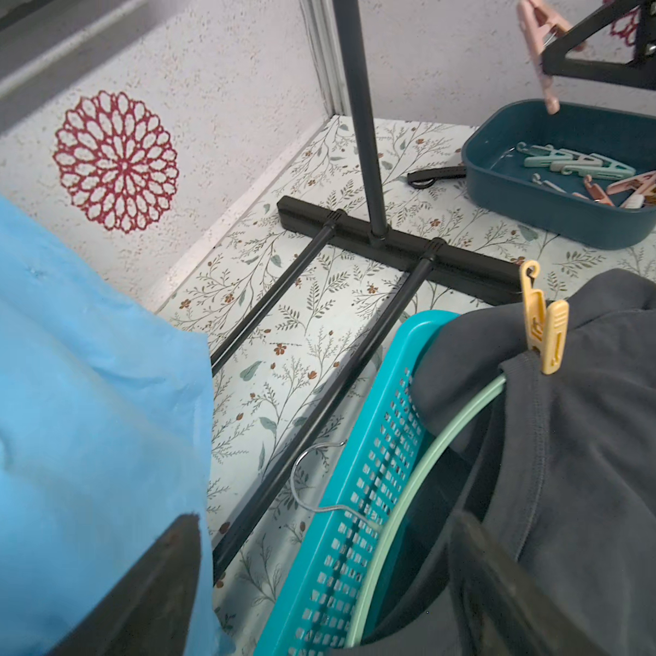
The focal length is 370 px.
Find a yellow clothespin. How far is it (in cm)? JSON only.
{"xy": [545, 320], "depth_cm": 23.1}
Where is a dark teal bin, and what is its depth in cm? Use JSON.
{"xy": [655, 144], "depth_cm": 45.1}
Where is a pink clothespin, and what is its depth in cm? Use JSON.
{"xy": [542, 23], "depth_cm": 27.2}
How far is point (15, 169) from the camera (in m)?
0.400
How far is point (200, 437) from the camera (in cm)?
40.1
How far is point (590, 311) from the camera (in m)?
0.267
